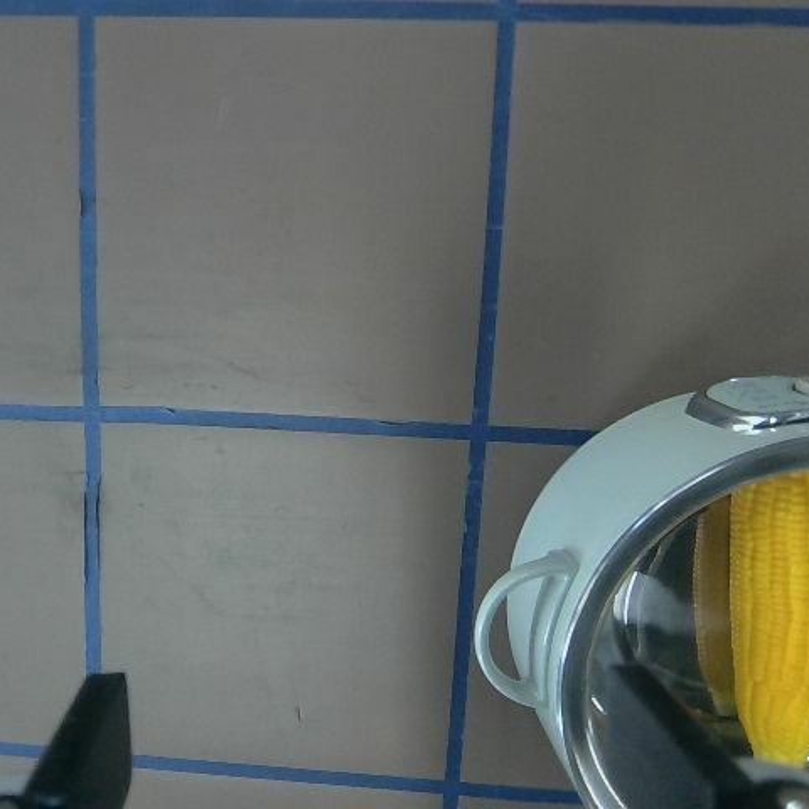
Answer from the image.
Input: How far does the TCP still need to travel forward to reach the level of the corn located at <779, 514>? (Unit: millimetres) Just the number.
Output: 215
Input: In this picture, the corn located at <779, 514> is left of the gripper or right?
Output: right
